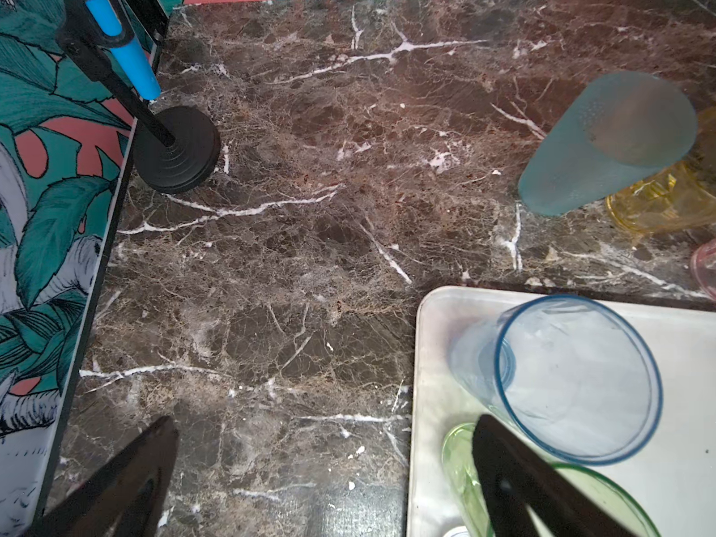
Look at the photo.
- point (112, 479) camera range (millimeters): 64
- depth to point (402, 356) (millimeters): 320
- point (143, 228) depth estimate (millimeters): 348
